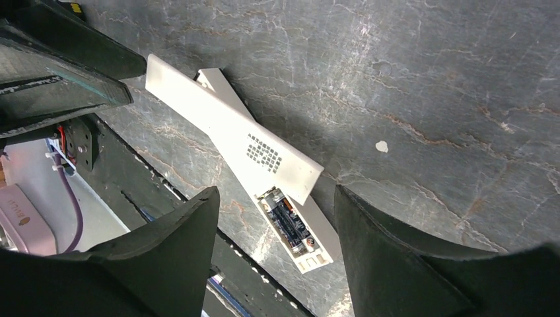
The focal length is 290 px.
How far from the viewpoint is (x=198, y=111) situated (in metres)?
0.194

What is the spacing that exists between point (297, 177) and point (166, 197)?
191 millimetres

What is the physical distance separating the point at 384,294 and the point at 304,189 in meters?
0.089

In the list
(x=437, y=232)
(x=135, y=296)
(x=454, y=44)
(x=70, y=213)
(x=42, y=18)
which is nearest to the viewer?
(x=135, y=296)

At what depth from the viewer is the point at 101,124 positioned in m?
0.333

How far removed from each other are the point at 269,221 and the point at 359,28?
129 mm

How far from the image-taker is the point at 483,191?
0.138m

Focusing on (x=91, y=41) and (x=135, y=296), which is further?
(x=91, y=41)

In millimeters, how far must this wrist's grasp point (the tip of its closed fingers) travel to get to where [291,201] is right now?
31

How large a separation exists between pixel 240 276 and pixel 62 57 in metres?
0.217

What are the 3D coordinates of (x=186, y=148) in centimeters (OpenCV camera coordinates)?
(-8.3, -0.9, 25.8)

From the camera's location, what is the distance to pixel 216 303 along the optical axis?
29.5 cm

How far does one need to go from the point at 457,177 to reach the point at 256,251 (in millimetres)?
166

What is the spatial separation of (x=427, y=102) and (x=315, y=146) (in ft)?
0.226

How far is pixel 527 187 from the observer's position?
128 millimetres

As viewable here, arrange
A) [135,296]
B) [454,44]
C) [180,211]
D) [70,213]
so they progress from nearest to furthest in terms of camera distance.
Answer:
[135,296] < [180,211] < [454,44] < [70,213]

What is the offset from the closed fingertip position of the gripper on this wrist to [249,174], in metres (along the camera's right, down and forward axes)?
(-0.018, -0.007, 0.039)

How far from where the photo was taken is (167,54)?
0.235 m

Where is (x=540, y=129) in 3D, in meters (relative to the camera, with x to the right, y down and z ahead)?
(0.111, -0.012, 0.120)

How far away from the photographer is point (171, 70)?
0.194 metres

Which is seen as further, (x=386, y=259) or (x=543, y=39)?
(x=543, y=39)

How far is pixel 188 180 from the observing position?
270 millimetres

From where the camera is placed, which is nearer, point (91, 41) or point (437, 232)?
point (437, 232)

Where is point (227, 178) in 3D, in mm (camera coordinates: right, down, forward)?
(-43, 16, 238)

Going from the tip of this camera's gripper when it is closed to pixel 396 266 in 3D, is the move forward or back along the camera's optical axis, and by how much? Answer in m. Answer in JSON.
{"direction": "back", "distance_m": 0.079}

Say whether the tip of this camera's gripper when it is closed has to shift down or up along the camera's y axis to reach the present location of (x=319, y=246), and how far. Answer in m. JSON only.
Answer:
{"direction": "down", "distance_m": 0.037}

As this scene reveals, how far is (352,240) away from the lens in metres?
0.111
